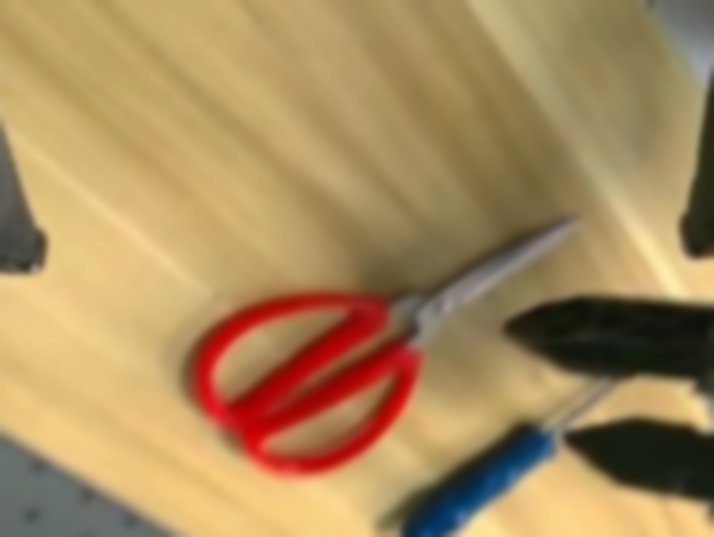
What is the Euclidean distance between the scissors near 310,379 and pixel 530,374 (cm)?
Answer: 10.0 cm.
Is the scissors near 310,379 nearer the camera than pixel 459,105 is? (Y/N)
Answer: N.
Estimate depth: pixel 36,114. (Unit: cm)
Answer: 30.7 cm.
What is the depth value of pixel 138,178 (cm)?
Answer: 32.6 cm.
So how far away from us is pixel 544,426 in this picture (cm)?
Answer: 43.3 cm.
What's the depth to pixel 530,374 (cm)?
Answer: 41.2 cm.
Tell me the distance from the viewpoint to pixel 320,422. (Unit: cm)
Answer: 40.1 cm.
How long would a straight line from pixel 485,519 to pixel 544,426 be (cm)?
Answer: 6.3 cm.
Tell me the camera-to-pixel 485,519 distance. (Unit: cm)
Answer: 46.1 cm.
